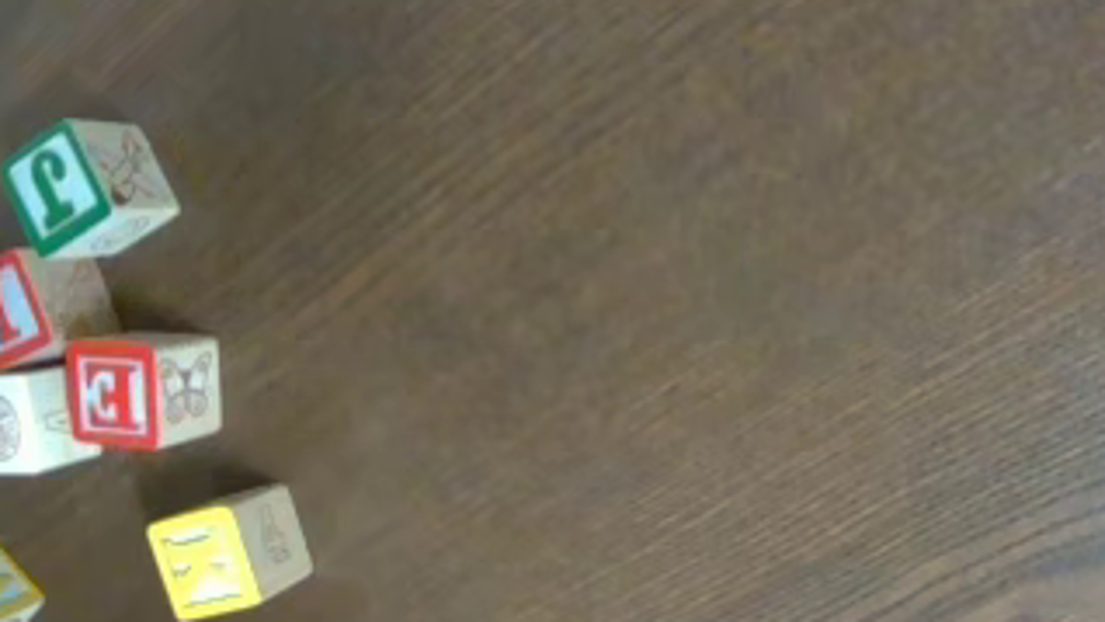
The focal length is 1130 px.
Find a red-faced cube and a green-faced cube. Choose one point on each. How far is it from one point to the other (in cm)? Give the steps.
Red-faced cube: pixel (147, 373), depth ~ 32.1 cm
Green-faced cube: pixel (92, 196), depth ~ 31.5 cm
Gap across the image ~ 5.1 cm
Depth gap = 32.1 - 31.5 = 0.6 cm
Total distance = sqrt(gap across the image**2 + depth gap**2) = sqrt(5.1**2 + 0.6**2) = 5.1 cm
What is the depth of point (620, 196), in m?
0.31
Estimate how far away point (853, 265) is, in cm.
29.4
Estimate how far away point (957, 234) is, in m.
0.29
